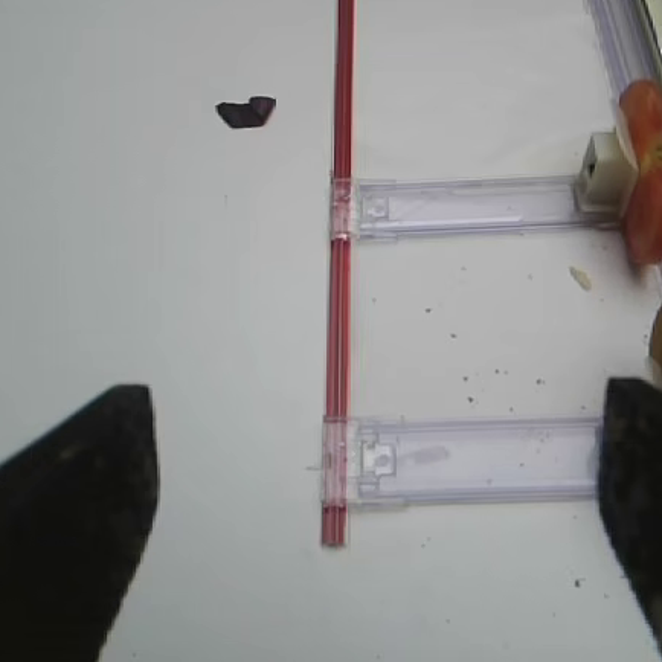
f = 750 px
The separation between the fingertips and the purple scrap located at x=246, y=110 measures 37 cm.
